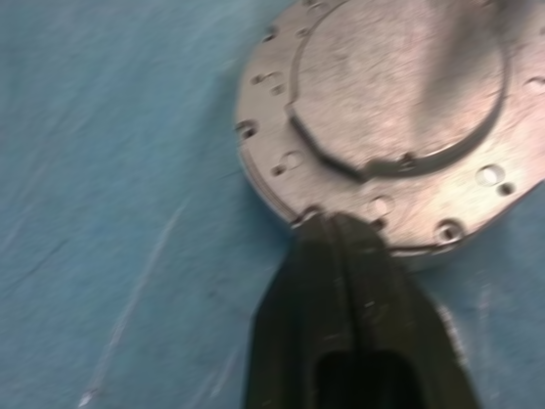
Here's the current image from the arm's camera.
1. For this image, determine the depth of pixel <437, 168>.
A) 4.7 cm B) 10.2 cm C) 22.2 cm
B)
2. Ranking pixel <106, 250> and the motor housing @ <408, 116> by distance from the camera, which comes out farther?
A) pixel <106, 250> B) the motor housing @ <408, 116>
A)
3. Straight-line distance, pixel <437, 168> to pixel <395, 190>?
1.2 cm.
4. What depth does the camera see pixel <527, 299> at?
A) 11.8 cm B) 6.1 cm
A)
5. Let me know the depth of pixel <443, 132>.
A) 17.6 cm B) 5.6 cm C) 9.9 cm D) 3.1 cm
C)
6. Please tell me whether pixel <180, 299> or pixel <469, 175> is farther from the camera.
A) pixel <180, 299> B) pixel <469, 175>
A)
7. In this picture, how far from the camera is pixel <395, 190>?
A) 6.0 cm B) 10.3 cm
B)
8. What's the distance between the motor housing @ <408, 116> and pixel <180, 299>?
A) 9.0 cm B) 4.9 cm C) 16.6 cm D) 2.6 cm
A)
